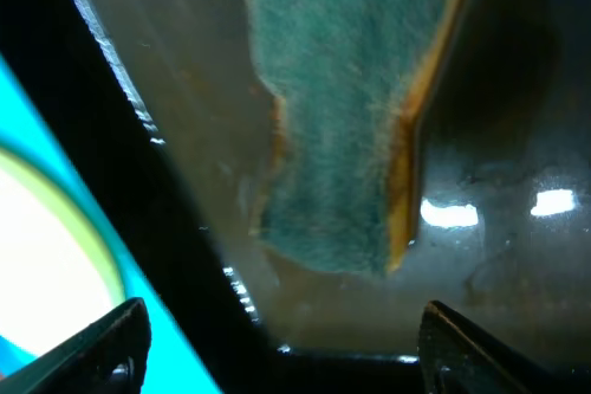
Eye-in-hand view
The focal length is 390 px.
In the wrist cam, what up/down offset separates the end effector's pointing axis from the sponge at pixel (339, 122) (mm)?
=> up 44
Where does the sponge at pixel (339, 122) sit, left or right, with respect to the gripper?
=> right
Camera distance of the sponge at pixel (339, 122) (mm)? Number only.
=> 98
